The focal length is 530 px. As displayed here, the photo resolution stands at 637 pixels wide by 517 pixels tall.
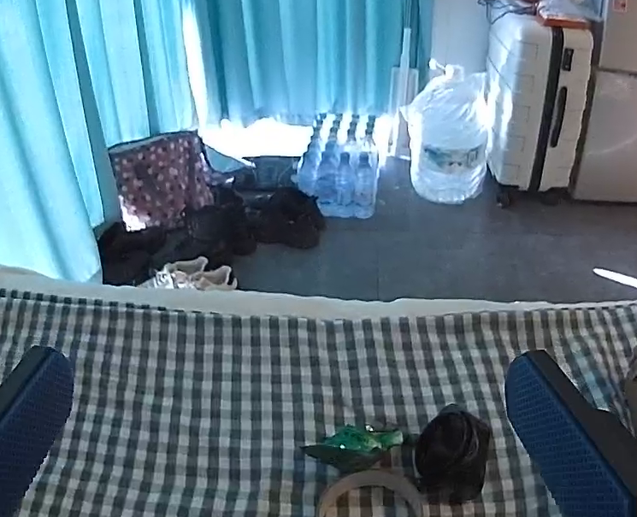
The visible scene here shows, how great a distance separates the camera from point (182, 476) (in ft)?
1.347

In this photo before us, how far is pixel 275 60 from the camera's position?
199.0 cm

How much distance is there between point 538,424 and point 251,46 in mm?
2092

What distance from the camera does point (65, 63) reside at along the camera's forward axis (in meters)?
1.104

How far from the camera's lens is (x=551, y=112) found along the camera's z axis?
5.041ft

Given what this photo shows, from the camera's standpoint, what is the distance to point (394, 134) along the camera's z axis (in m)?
1.947

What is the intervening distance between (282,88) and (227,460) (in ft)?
6.102

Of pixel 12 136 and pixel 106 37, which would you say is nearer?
pixel 12 136

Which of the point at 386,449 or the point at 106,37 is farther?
the point at 106,37

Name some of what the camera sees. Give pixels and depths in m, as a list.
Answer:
- checked cloth [172, 472]: 0.413 m
- crumpled black bag [451, 452]: 0.388 m
- green wrapper [356, 442]: 0.397 m

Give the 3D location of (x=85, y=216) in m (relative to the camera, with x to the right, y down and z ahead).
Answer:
(-0.586, -0.097, 1.240)

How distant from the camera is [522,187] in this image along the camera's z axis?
1718 mm

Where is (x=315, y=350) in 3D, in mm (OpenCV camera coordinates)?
(-3, 88, 498)

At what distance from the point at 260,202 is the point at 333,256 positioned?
0.291 meters

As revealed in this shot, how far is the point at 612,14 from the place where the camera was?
1.322 meters

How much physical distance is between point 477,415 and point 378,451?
0.350ft

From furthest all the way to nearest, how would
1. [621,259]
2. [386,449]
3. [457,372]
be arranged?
[621,259] → [457,372] → [386,449]

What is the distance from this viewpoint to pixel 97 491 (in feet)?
1.285
